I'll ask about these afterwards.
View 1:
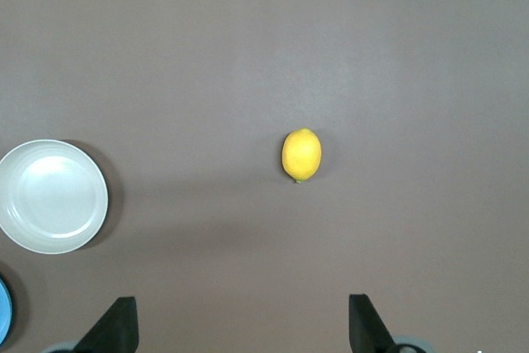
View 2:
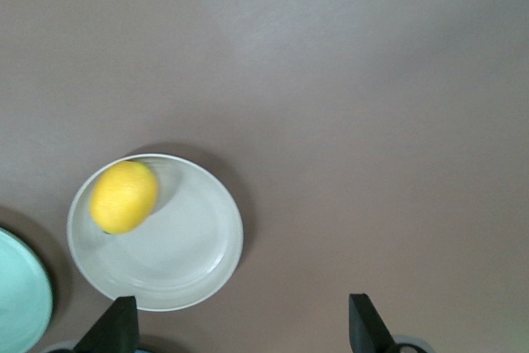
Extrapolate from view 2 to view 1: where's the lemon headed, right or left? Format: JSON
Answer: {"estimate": "right"}
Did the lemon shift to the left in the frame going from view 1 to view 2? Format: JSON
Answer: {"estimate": "yes"}
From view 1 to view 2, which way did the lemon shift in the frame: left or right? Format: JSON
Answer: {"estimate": "left"}
